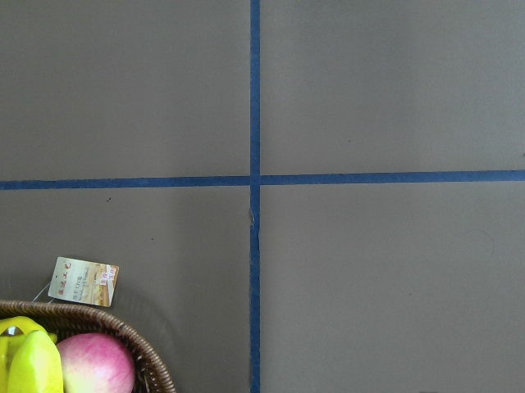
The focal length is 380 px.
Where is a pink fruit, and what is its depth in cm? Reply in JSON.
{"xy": [97, 362], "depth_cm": 32.8}
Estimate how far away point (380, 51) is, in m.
0.381
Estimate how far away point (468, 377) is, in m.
0.351
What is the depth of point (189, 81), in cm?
40.6
